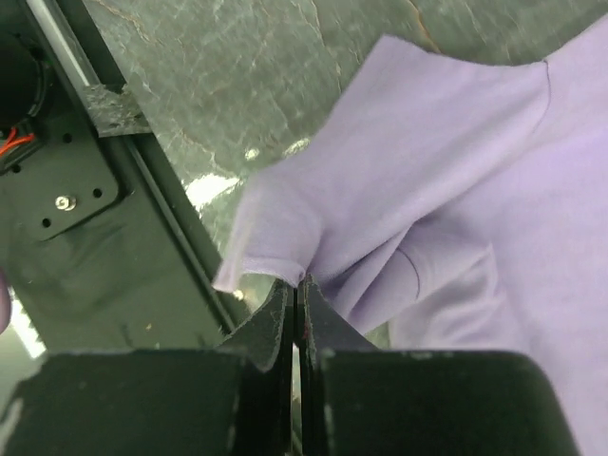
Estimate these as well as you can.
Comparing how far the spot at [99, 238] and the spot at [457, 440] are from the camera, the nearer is the spot at [457, 440].
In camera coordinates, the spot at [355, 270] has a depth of 19.1 centimeters.
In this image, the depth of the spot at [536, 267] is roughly 22.8 centimeters.
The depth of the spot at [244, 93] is 23.6 centimeters.
